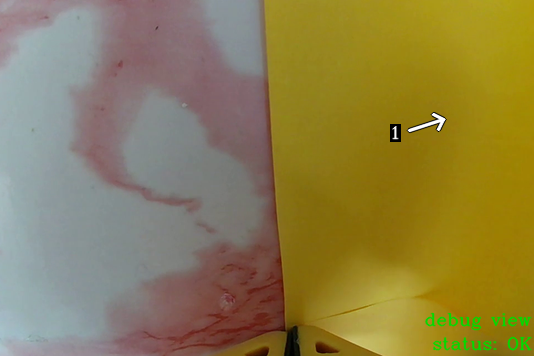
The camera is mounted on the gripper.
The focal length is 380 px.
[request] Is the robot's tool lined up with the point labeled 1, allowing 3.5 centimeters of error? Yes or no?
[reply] No.
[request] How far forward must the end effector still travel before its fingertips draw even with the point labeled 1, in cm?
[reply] 1.4
